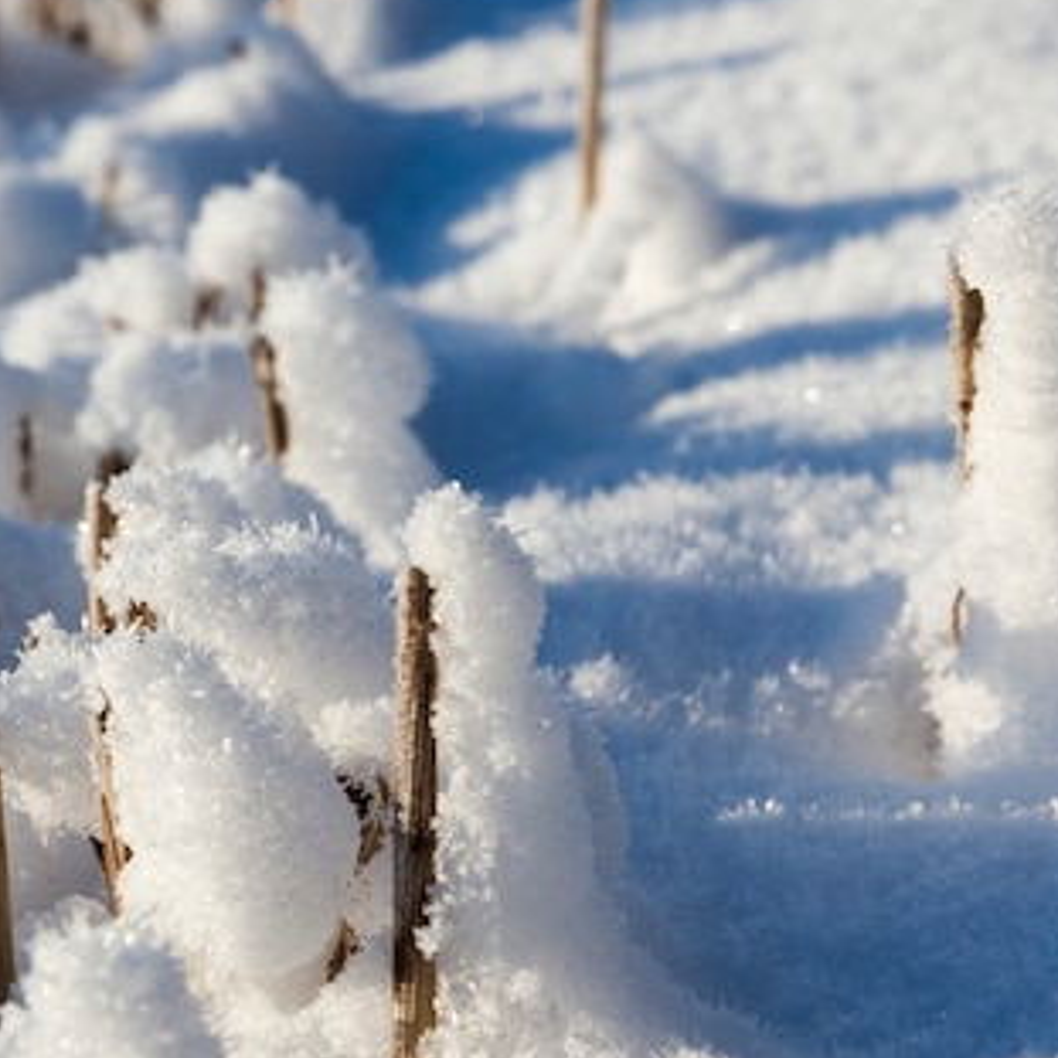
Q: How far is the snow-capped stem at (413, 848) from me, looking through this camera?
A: About 58.3 centimetres
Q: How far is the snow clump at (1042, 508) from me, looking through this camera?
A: About 69.6 centimetres
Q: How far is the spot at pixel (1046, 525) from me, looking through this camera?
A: About 69.7 centimetres
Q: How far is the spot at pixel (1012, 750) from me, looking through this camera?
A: About 69.5 centimetres
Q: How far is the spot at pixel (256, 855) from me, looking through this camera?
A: About 57.5 centimetres
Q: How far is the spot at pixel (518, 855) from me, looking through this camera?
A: About 58.6 centimetres
